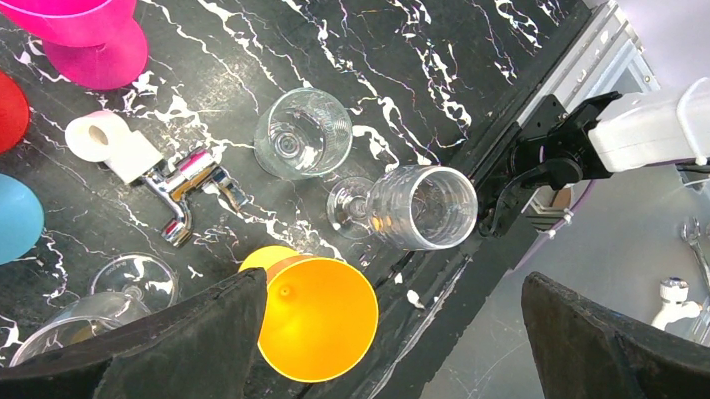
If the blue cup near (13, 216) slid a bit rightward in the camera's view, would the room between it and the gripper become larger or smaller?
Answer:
smaller
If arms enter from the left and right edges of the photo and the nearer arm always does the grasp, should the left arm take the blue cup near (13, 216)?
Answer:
yes
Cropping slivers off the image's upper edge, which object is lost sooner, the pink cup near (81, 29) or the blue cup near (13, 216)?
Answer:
the pink cup
